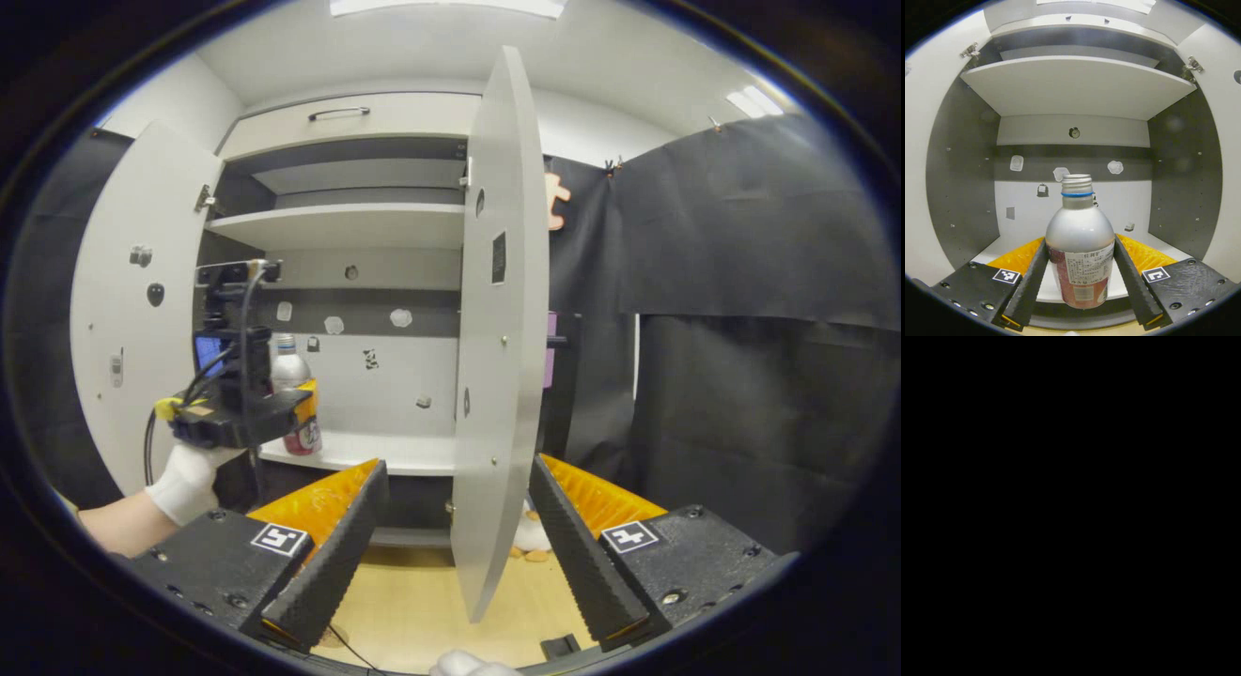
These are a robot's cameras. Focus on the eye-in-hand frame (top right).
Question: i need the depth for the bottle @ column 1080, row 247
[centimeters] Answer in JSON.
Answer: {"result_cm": 9.1}

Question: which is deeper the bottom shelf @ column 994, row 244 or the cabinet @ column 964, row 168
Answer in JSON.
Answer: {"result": "bottom shelf"}

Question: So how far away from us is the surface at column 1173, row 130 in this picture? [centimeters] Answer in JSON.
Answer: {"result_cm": 30.2}

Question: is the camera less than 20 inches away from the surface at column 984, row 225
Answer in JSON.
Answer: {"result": true}

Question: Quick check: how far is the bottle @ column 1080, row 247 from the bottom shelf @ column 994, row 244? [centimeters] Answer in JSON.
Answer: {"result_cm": 36.2}

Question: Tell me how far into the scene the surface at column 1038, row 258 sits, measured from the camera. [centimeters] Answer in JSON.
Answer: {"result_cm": 10.0}

